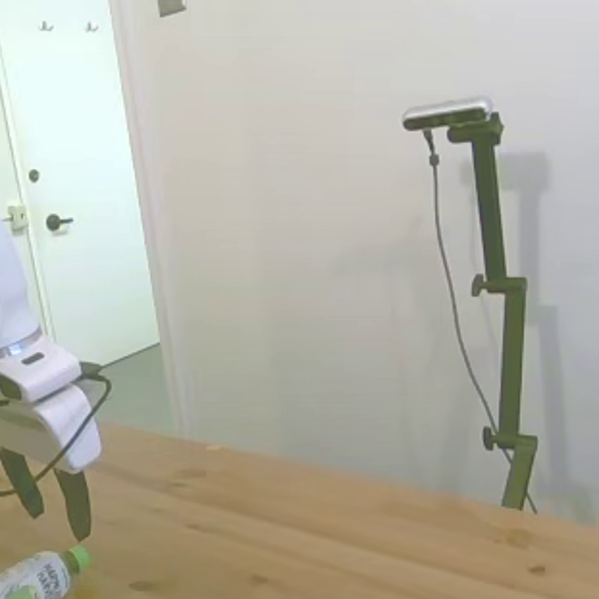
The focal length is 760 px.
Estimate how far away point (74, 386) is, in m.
0.703
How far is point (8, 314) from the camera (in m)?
0.694
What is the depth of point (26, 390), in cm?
66.7
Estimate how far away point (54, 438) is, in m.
0.684
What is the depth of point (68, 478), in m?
0.734
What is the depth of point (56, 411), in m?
0.680
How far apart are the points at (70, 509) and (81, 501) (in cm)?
1.4
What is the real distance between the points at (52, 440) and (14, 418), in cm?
6.7
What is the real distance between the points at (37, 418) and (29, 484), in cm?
14.5
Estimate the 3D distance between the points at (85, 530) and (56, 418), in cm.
15.6
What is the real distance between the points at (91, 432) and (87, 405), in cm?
2.5
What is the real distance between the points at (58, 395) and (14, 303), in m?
0.094
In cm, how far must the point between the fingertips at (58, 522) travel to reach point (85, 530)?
4.9
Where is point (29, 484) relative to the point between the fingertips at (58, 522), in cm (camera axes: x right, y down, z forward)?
-3.4, -3.8, 1.6
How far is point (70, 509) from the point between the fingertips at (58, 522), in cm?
6.7
